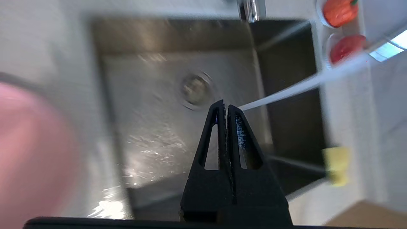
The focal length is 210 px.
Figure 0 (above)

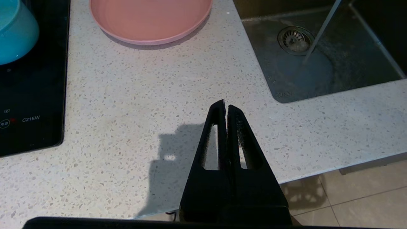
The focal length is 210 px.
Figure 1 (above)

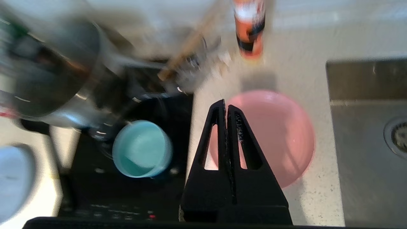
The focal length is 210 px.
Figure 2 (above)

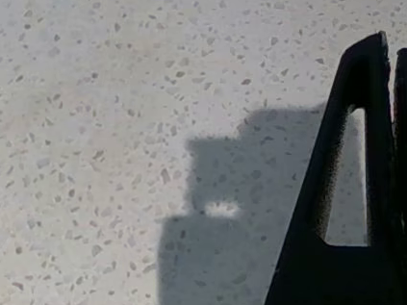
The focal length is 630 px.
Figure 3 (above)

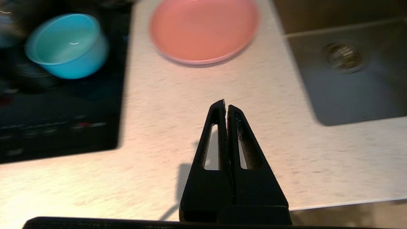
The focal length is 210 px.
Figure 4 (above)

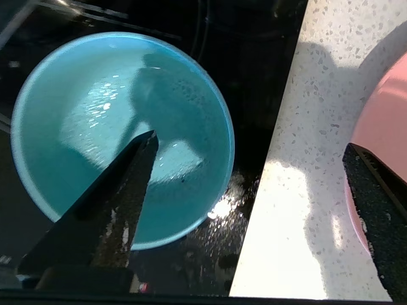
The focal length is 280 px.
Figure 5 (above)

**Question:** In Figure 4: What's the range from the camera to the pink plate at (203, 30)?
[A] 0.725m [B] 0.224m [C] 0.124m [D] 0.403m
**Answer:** [D] 0.403m

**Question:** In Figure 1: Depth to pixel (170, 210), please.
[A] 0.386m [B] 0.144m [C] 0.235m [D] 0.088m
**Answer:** [C] 0.235m

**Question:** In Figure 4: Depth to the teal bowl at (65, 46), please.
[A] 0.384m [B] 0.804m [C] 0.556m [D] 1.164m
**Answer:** [A] 0.384m

